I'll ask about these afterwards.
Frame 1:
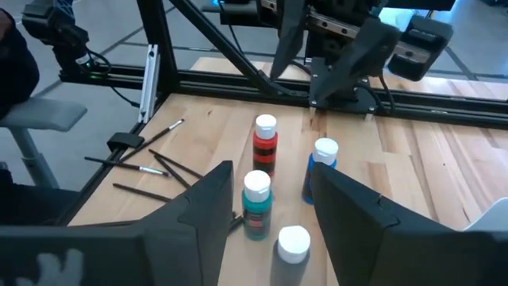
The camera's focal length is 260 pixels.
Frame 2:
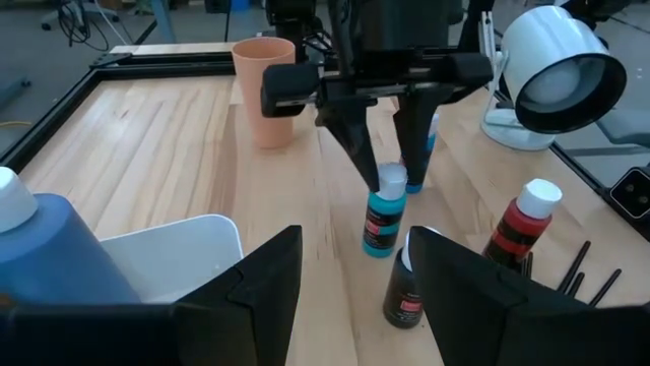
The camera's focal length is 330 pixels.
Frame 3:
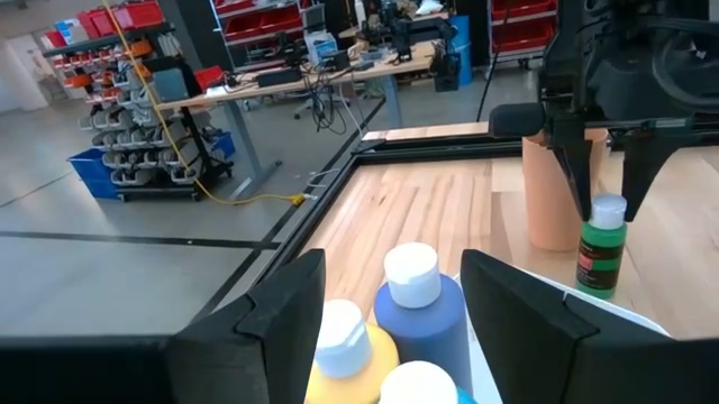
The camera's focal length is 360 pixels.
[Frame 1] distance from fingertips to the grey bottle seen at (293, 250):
125 mm.
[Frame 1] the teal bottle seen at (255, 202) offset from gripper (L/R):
Left by 7 mm.
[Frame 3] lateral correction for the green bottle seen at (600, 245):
Right.
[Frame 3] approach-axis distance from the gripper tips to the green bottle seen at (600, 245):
183 mm.
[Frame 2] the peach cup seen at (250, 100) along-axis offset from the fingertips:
329 mm.
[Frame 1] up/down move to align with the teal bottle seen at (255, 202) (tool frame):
Down by 96 mm.
